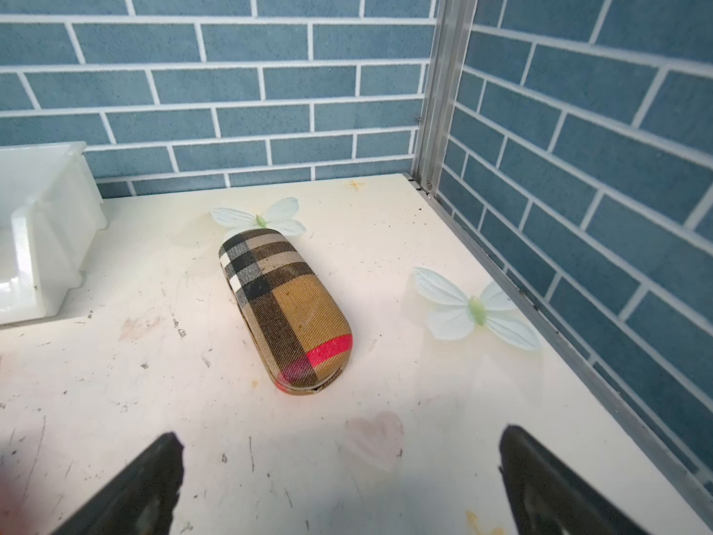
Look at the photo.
Question: do i go right to grab the plaid case at <294, 318>?
Answer: No

Question: how far forward along the approach axis is the plaid case at <294, 318> relative to the finger tips
Answer: The plaid case at <294, 318>: 12 centimeters.

